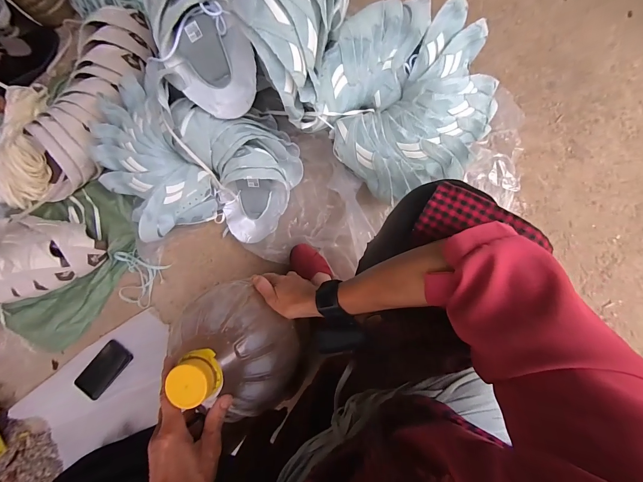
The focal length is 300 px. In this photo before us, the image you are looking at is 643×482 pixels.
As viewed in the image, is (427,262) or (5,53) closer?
(427,262)

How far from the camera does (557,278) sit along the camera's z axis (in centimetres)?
21.4

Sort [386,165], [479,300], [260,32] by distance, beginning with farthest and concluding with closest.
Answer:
1. [386,165]
2. [260,32]
3. [479,300]

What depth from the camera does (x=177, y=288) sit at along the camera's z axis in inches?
29.42

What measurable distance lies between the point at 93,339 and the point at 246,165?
0.60 m

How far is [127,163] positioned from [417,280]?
24.66 inches

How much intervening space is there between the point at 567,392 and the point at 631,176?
2.624ft

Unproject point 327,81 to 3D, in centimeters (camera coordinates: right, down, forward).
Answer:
(1.2, -32.5, 60.1)

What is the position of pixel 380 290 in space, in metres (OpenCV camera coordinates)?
(0.066, 0.055, 0.331)

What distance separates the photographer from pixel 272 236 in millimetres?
716

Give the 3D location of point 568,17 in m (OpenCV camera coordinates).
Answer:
(0.581, -0.526, 0.696)

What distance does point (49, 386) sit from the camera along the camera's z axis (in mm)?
738

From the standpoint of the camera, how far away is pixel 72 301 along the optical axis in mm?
710

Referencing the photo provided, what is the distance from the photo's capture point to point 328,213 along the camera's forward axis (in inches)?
28.39

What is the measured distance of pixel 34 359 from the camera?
2.492ft

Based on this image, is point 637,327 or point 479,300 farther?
point 637,327

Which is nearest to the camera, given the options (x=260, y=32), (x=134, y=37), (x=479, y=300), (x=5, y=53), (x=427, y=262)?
(x=479, y=300)

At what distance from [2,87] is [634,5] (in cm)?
154.7

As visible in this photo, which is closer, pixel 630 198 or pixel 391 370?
pixel 391 370

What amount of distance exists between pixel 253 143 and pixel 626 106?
0.86 m

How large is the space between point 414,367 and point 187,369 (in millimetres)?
258

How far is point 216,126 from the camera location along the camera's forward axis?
610mm

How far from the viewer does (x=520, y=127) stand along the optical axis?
694 mm
